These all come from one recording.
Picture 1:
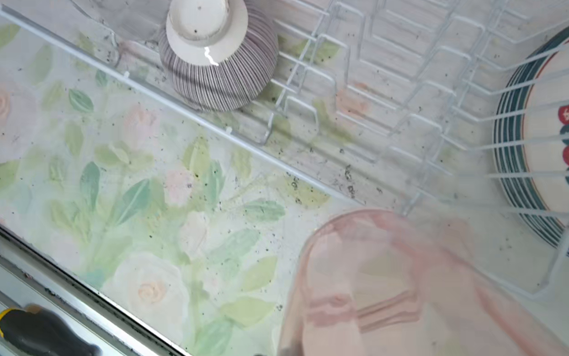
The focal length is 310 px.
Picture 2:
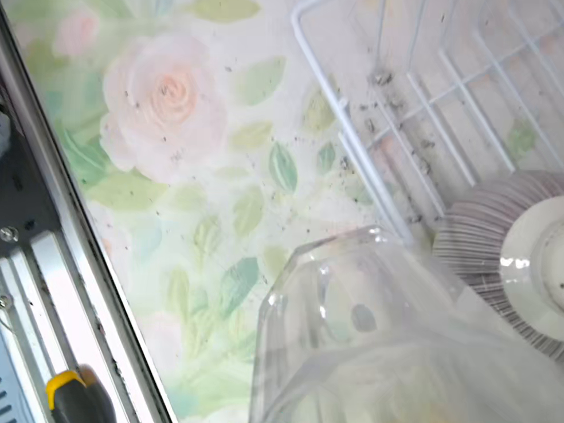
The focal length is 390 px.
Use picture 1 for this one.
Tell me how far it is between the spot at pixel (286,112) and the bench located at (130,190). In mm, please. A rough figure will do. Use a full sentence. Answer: A straight line from the spot at pixel (286,112) to the bench located at (130,190) would be 179 millimeters long.
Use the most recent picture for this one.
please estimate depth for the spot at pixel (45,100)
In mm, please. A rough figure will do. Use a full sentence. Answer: The spot at pixel (45,100) is at a depth of 309 millimeters.
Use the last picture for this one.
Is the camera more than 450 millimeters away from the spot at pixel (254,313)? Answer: No
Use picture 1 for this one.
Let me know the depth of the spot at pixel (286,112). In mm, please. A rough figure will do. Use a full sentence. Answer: The spot at pixel (286,112) sits 315 millimeters from the camera.
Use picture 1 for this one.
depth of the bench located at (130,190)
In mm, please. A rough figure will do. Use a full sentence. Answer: The range from the camera to the bench located at (130,190) is 316 millimeters.
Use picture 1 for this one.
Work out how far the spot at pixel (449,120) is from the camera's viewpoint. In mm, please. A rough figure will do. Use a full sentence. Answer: From where the picture was taken, the spot at pixel (449,120) is about 302 millimeters away.
